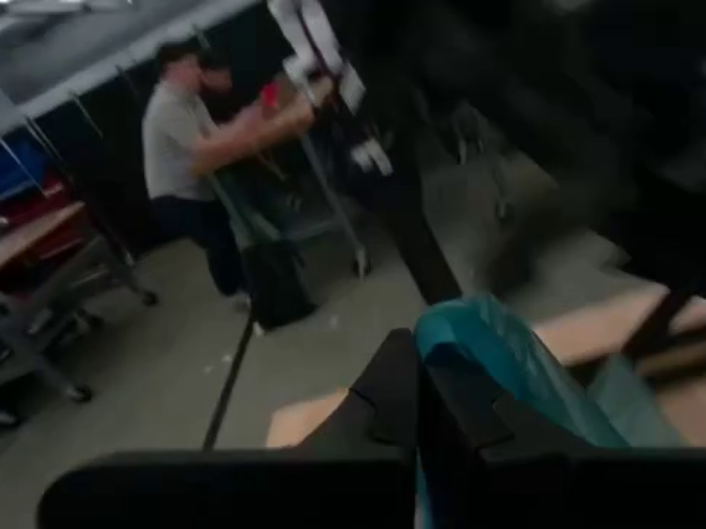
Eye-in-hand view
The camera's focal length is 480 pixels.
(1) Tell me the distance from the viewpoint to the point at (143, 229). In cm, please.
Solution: Around 494.7 cm.
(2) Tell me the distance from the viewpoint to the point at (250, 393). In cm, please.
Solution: Around 239.4 cm.
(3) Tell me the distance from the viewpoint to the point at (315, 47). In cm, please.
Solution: Around 230.5 cm.
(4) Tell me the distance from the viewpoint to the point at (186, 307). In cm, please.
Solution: Around 363.1 cm.
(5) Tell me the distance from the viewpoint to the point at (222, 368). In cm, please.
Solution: Around 270.0 cm.
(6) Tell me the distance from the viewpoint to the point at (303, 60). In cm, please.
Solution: Around 233.8 cm.
